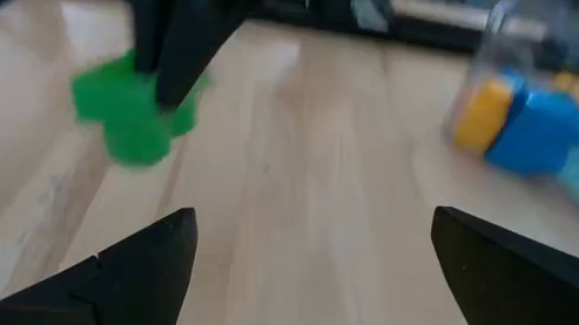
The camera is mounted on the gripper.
The distance from the green brick at x=134, y=117 to the spot at pixel x=357, y=115 is 25.4 cm.
The distance from the spot at pixel x=227, y=297 to the spot at pixel x=99, y=259 is 14.9 cm.
The distance from the spot at pixel x=22, y=216 to the spot at pixel x=422, y=51 is 46.2 cm.
The distance from the spot at pixel x=89, y=15 to the spot at pixel x=510, y=245 is 44.8 cm.
